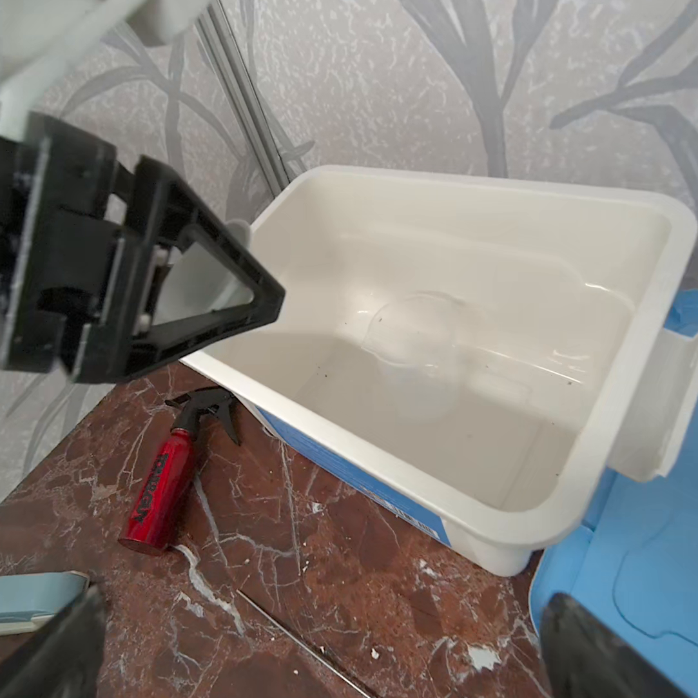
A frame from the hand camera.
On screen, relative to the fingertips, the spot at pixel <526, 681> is lower.
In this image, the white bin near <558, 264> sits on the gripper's right.
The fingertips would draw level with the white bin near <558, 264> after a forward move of 27.0 centimeters.
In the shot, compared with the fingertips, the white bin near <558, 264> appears higher.
